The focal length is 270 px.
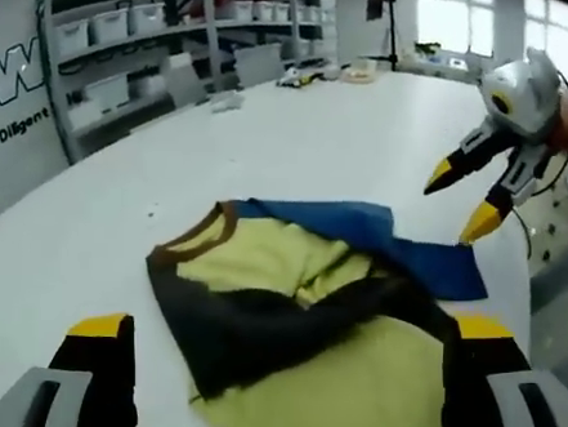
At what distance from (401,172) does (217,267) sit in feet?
1.254

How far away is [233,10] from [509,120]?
10.132 feet

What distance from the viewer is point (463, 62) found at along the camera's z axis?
301.9 centimetres

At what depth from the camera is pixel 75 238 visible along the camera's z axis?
1.342 ft

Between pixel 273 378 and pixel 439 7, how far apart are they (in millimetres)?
6176

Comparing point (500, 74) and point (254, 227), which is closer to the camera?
point (500, 74)

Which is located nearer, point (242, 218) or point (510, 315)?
point (510, 315)

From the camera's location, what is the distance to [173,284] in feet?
1.002

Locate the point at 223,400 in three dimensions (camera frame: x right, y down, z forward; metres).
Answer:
(-0.054, 0.164, 0.196)

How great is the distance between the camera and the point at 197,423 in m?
0.181

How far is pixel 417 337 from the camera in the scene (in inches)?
8.35

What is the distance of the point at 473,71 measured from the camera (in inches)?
149.59

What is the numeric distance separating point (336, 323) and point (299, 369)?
5.8cm

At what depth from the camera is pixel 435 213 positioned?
1.263 ft

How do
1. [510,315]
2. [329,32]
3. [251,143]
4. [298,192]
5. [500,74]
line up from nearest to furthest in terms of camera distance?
[500,74] → [510,315] → [298,192] → [251,143] → [329,32]

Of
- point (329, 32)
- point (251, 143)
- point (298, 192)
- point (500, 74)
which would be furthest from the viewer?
point (329, 32)

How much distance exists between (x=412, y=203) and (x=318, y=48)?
174.39 inches

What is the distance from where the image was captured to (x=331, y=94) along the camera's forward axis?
108.0 cm

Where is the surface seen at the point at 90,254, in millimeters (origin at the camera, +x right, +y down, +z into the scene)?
(-321, 73, 370)

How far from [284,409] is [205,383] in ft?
0.234

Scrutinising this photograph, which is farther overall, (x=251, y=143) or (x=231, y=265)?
(x=251, y=143)

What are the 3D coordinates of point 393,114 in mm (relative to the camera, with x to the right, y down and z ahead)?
(359, -323, 807)

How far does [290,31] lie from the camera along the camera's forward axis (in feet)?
10.869
